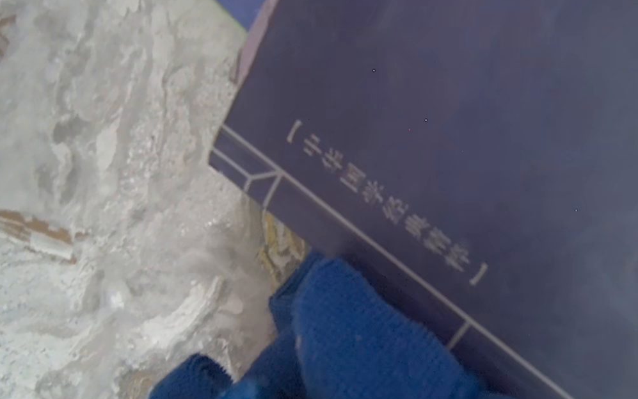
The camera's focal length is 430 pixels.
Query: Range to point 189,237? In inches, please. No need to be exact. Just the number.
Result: 7
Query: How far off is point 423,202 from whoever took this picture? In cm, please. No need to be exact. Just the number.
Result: 10
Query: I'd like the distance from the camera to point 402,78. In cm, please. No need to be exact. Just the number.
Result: 10
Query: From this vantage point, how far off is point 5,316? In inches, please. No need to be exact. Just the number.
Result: 8
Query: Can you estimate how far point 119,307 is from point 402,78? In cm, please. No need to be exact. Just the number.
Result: 14
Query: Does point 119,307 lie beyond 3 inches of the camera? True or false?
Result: true
